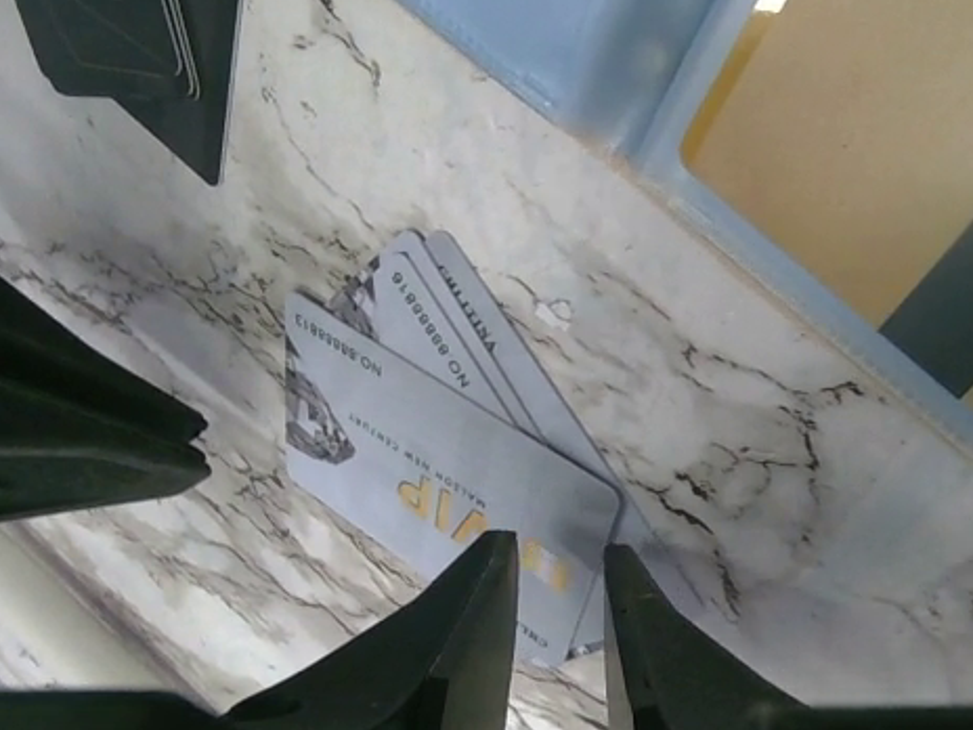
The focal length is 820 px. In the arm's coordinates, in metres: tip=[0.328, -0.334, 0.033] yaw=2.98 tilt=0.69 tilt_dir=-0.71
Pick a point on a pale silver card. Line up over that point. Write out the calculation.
Pale silver card: at (412, 462)
Going straight down, the gripper lands at: (595, 531)
Offset right in the image ≈ -0.048 m
Offset up in the image ≈ 0.000 m
Image right, in the arm's axes = (cos(yaw), sin(yaw)) = (cos(2.98), sin(2.98)) = (-0.987, 0.161)
Image up, in the arm's axes = (-sin(yaw), cos(yaw)) = (-0.161, -0.987)
Move = offset right × image right + offset up × image up = -0.048 × (-0.987, 0.161) + 0.000 × (-0.161, -0.987) = (0.047, -0.008) m
Goal = tip + move = (0.328, -0.334) + (0.047, -0.008) = (0.375, -0.342) m
Distance to move = √(0.047² + (-0.008)²) = 0.048 m
Lined up before moving (within 0.02 m)? 0.048 ≥ 0.02, so no
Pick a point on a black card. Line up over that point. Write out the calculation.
Black card: at (101, 11)
Going straight down, the gripper lands at: (595, 531)
Offset right in the image ≈ -0.115 m
Offset up in the image ≈ 0.088 m
Image right, in the arm's axes = (cos(yaw), sin(yaw)) = (cos(2.98), sin(2.98)) = (-0.987, 0.161)
Image up, in the arm's axes = (-sin(yaw), cos(yaw)) = (-0.161, -0.987)
Move = offset right × image right + offset up × image up = -0.115 × (-0.987, 0.161) + 0.088 × (-0.161, -0.987) = (0.099, -0.105) m
Goal = tip + move = (0.328, -0.334) + (0.099, -0.105) = (0.427, -0.439) m
Distance to move = √(0.099² + (-0.105)²) = 0.144 m
Lined up before moving (within 0.02 m)? 0.144 ≥ 0.02, so no
